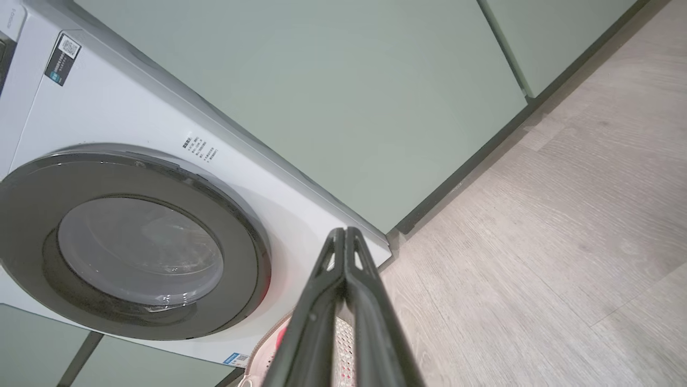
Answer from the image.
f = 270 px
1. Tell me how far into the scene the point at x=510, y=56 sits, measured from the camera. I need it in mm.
482 mm
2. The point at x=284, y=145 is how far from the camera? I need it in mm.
482 mm
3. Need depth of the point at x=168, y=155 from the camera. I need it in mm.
432 mm
